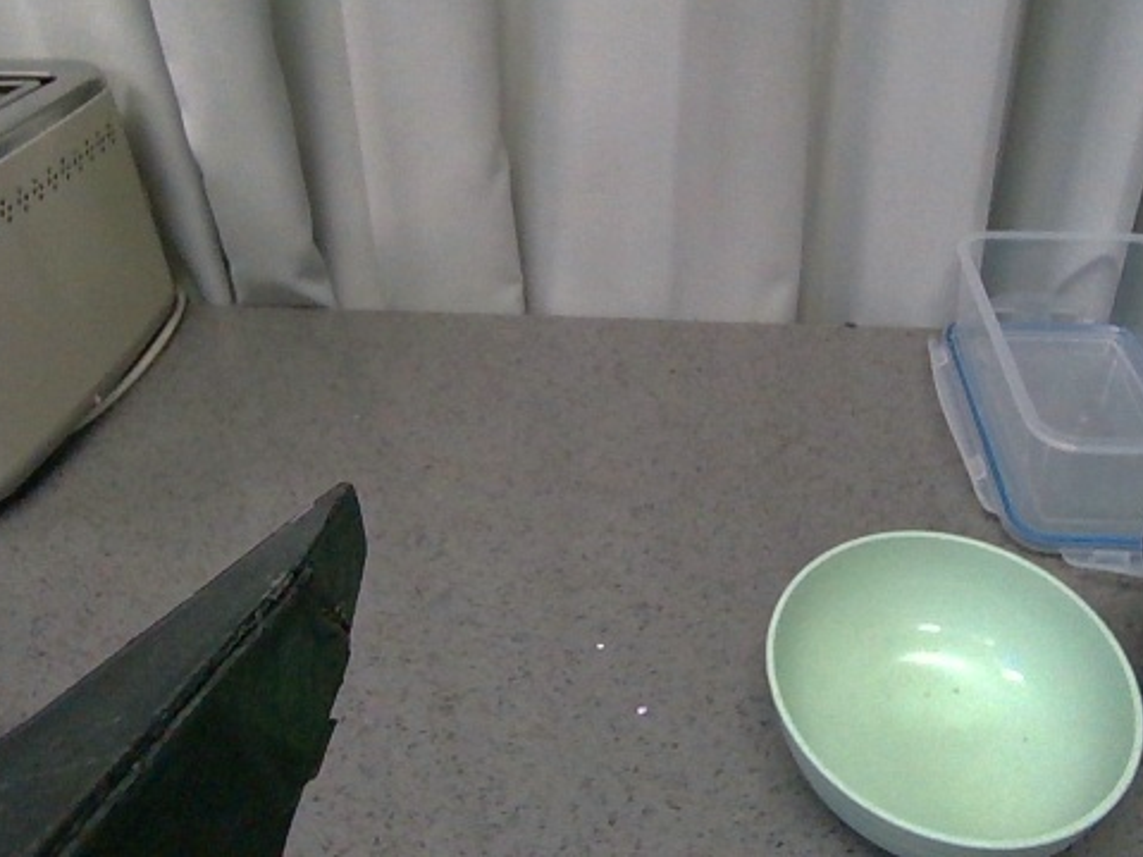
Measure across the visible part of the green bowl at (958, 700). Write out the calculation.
Real span ≈ 13.5 cm
Edges: (774, 694), (1139, 694)
Apparent span = 1139 - 774 = 365 px
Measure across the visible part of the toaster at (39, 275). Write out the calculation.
Real span ≈ 24.1 cm
Edges: (39, 68), (39, 466)
Apparent span = 466 - 68 = 398 px
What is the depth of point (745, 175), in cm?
61.0
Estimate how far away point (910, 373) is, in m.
0.61
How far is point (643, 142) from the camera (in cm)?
60.1
